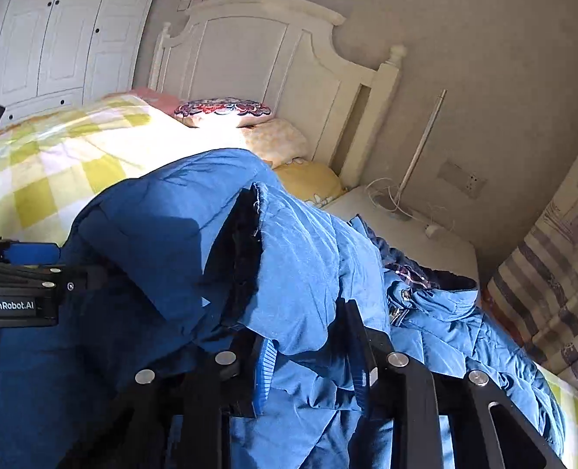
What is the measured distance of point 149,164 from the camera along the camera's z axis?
1.134 ft

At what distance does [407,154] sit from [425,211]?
0.736ft

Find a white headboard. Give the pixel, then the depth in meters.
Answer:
[265, 52], 0.987 meters

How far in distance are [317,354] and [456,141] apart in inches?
37.34

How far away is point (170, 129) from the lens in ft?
1.351

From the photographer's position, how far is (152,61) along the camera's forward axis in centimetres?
147.4

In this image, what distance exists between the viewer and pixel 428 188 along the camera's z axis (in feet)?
2.885

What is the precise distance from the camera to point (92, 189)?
10.95 inches

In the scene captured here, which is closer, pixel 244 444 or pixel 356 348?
pixel 356 348

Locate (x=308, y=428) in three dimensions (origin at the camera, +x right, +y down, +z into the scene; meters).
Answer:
(0.009, 0.121, 0.134)

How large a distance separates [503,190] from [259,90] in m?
1.081

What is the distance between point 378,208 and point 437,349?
71.3cm

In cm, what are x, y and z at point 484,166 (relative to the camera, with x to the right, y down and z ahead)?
(67.9, -24.7, 73.5)

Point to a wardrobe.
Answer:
(48, 34)

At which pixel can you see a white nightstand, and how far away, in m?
[417, 238], 0.747 m

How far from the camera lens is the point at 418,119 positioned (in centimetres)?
81.3

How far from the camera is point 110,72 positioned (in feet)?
4.726

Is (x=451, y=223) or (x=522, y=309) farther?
(x=451, y=223)

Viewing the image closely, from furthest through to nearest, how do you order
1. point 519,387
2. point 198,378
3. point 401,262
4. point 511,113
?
1. point 511,113
2. point 401,262
3. point 519,387
4. point 198,378

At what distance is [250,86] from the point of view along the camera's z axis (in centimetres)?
109.3
